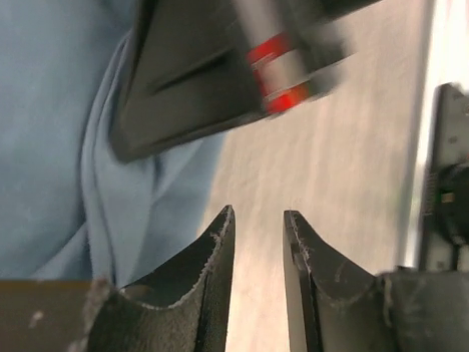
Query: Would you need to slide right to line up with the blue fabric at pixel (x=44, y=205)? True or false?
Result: false
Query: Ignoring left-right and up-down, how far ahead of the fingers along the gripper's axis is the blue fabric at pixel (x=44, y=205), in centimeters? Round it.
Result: 1cm
